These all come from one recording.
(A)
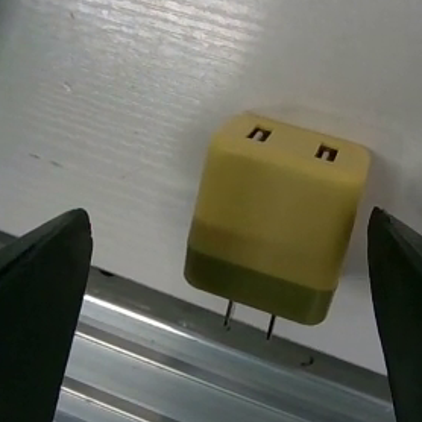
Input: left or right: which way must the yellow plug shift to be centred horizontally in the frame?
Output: left
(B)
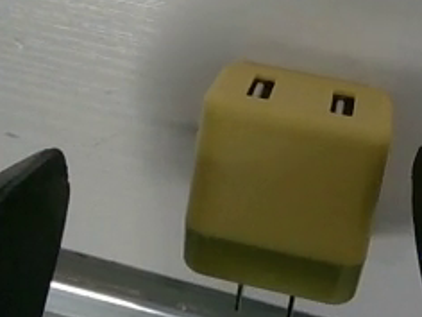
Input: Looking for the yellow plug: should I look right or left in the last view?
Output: right
